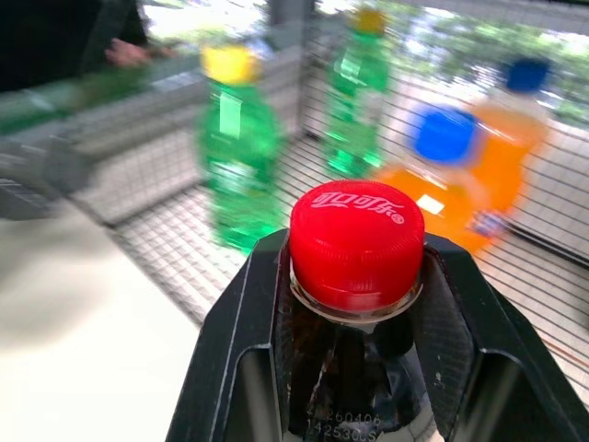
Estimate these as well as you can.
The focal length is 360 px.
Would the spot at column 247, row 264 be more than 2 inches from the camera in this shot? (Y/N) Y
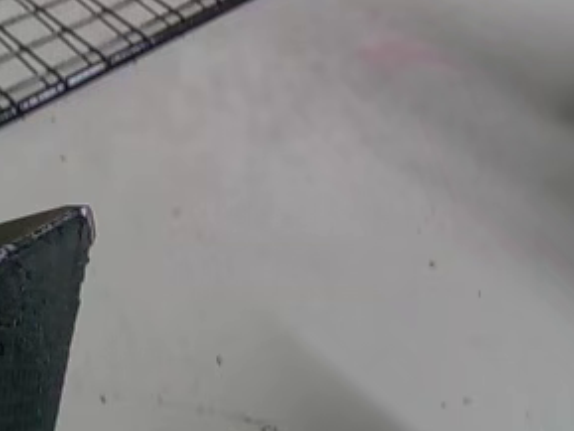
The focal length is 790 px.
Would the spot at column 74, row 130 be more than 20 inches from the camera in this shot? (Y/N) N
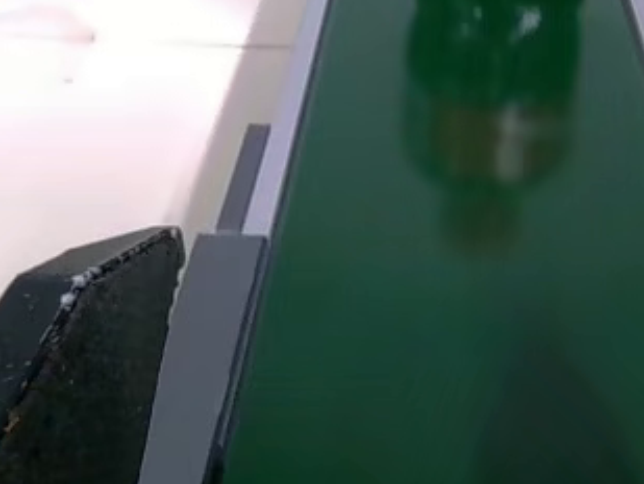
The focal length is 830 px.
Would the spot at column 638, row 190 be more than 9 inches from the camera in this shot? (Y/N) N
